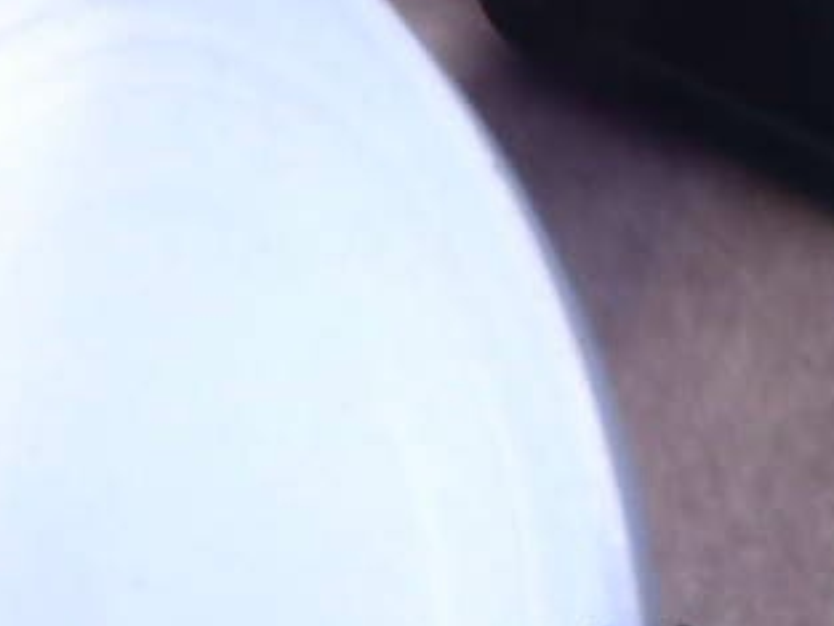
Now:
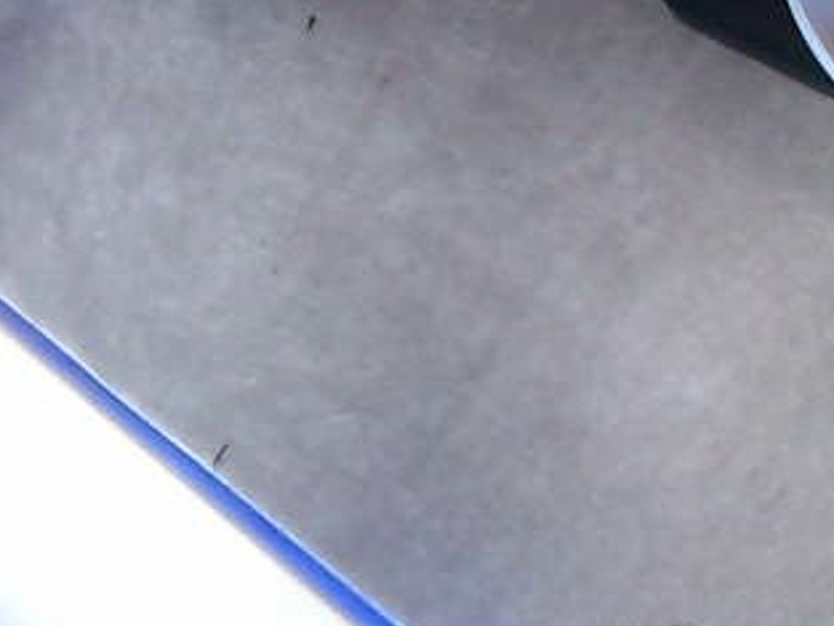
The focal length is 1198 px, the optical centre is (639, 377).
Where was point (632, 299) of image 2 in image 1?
hidden
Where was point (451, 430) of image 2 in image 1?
hidden
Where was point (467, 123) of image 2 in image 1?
hidden
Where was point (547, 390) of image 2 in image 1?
hidden
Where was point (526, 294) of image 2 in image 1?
hidden
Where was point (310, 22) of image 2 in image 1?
hidden
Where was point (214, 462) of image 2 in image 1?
out of view
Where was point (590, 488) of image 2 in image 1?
out of view
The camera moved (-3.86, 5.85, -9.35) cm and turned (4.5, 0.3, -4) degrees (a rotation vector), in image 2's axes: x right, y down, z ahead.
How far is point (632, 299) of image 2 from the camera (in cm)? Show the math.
In image 1: hidden, so can't triangulate
Depth by eye ~ 36.8 cm
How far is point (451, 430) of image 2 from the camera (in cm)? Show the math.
In image 1: hidden, so can't triangulate
Depth by eye ~ 38.2 cm
